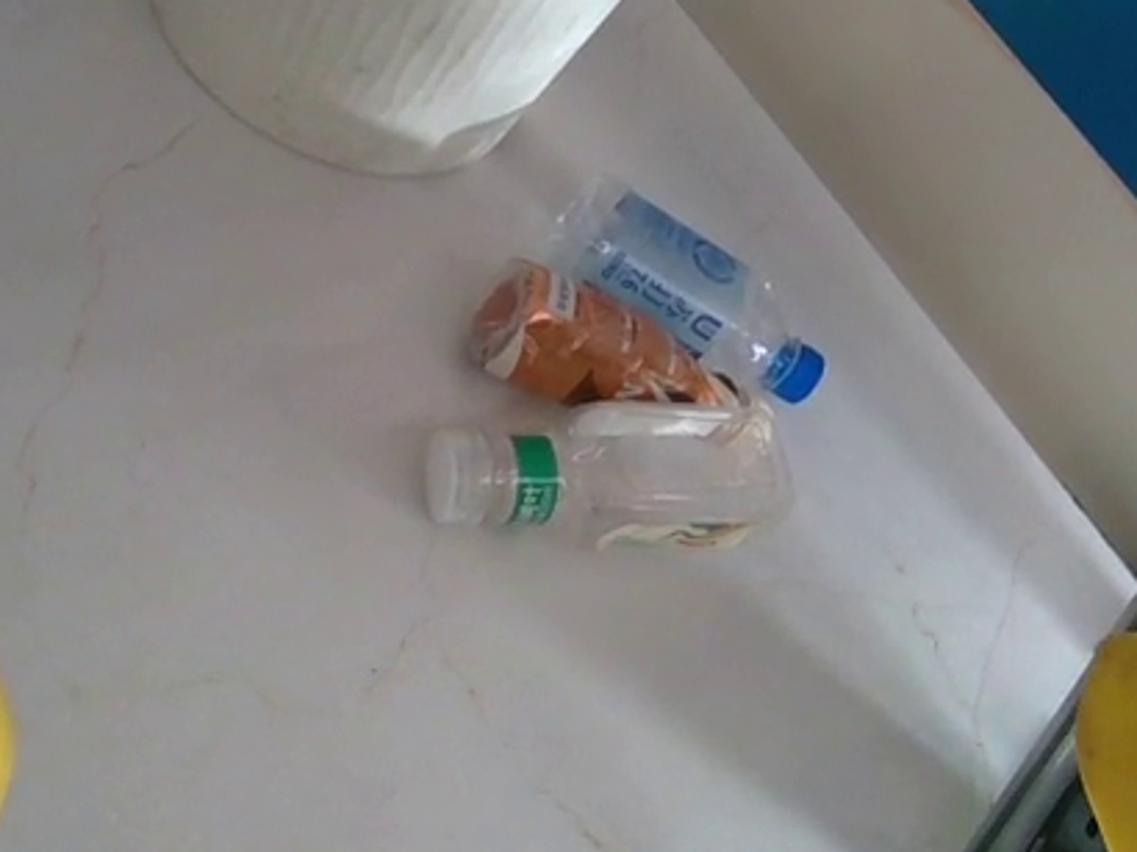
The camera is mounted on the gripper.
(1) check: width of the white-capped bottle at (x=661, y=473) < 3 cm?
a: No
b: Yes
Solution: a
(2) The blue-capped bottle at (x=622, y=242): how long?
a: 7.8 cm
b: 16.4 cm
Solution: b
